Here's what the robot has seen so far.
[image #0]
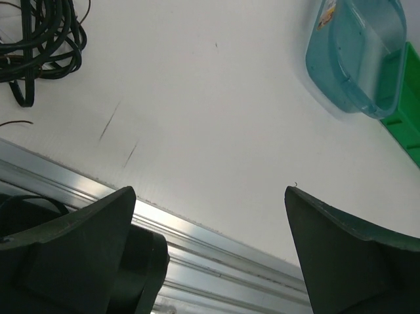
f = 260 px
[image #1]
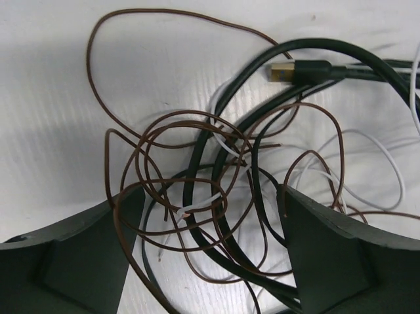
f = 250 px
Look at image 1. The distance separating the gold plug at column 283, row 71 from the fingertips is 8.3 centimeters.
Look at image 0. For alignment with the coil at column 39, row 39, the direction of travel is left.
